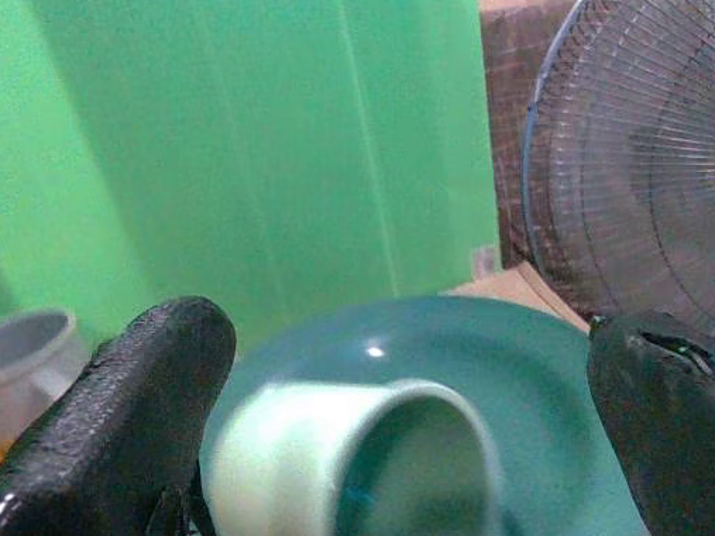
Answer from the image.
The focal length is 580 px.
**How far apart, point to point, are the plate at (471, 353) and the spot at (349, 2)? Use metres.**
Roughly 0.223 m in a straight line.

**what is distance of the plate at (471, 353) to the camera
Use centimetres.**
Its depth is about 34.0 cm.

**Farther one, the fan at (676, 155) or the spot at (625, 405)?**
I'd go with the fan at (676, 155).

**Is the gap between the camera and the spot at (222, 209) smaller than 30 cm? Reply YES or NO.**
NO.

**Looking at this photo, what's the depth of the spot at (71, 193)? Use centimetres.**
The spot at (71, 193) sits about 36.2 cm away.

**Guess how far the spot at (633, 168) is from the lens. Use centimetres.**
Maybe 48.0 cm.

